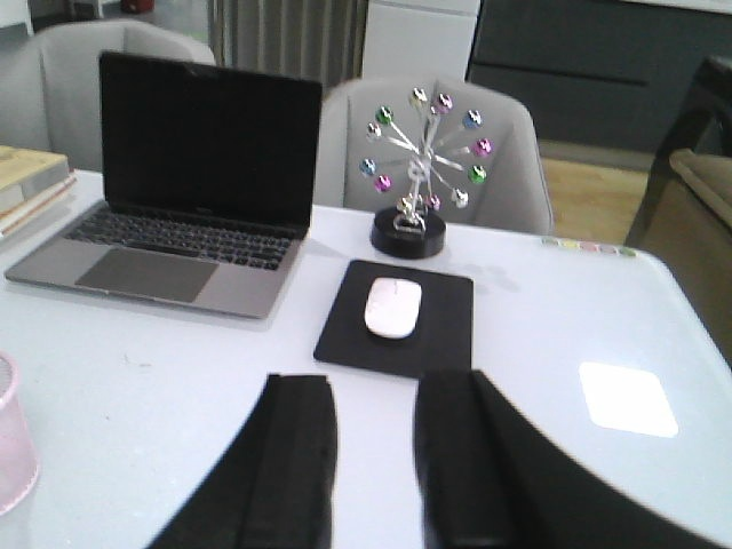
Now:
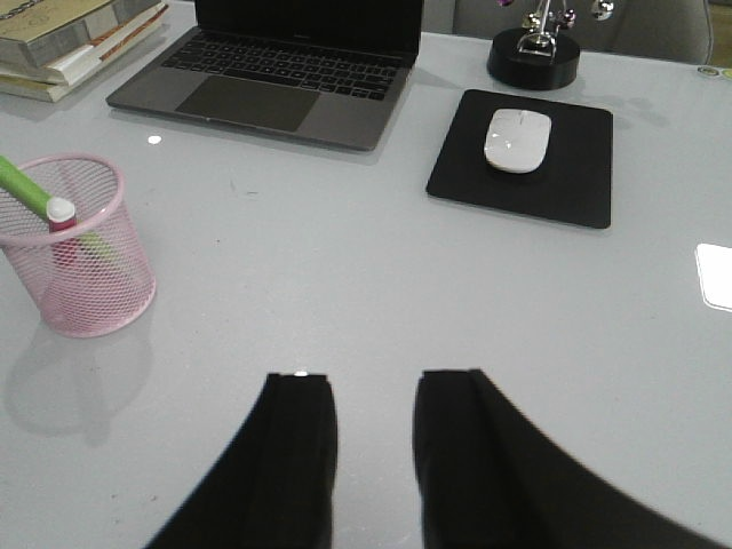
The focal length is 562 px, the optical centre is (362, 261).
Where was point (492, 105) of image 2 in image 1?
[373, 274]
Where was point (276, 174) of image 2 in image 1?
[171, 344]
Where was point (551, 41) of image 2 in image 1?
[421, 221]
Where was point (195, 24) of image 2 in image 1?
[101, 196]
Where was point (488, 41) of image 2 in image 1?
[371, 215]
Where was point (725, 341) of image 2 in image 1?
hidden
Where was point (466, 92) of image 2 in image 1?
[351, 262]
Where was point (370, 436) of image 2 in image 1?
out of view
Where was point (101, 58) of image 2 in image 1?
[3, 232]
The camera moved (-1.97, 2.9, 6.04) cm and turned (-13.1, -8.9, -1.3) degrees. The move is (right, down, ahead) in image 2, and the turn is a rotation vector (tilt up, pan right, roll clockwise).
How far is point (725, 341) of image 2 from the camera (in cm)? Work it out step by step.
Same point in image 1: hidden, so can't triangulate
Depth: about 40.7 cm
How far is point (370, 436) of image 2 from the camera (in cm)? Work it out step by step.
Same point in image 1: out of view, so can't triangulate
Depth: about 35.2 cm
